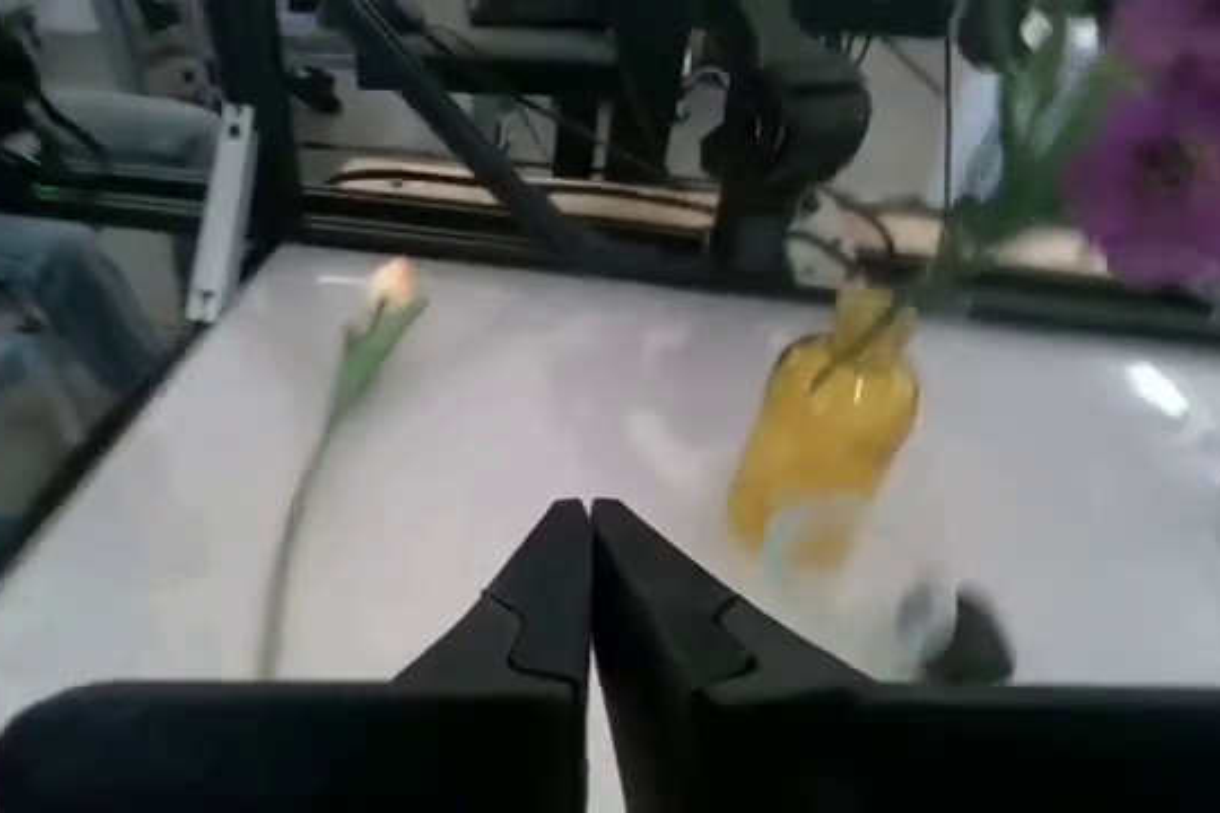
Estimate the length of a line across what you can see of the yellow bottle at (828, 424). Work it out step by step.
Physical size ≈ 6.3 cm
Edge pixels: (766, 393), (894, 457)
Size in the image = sqrt((894 - 766)^2 + (457 - 393)^2) = 143 px
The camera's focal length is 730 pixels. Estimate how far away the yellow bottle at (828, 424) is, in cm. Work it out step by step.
Depth = focal length * physical size / size in the image = 730 * 6.3 / 143 = 32.2 cm
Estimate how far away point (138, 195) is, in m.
0.59
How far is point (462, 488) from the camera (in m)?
0.38
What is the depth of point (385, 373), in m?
0.45
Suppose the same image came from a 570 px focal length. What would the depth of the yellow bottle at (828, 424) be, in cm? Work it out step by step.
Depth = focal length * physical size / size in the image = 570 * 6.3 / 143 = 25.1 cm
